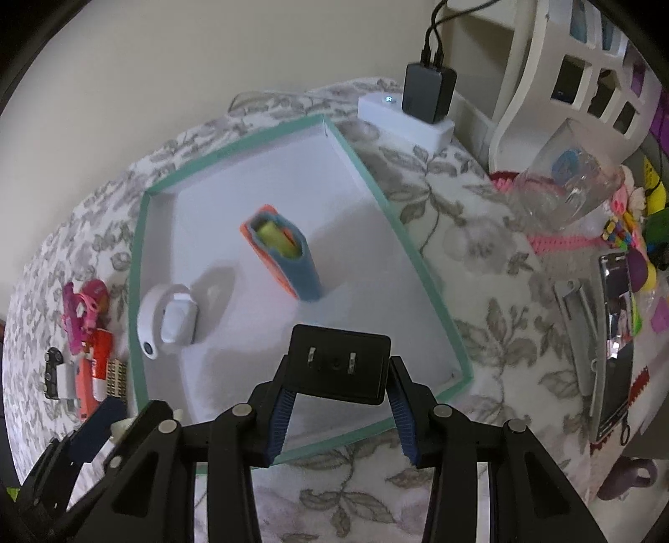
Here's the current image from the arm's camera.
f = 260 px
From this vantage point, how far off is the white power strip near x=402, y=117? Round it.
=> 23 cm.
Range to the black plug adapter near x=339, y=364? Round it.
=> 9 cm.
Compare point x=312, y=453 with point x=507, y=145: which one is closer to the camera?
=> Point x=312, y=453.
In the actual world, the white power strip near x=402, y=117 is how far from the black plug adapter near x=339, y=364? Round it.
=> 27 cm.
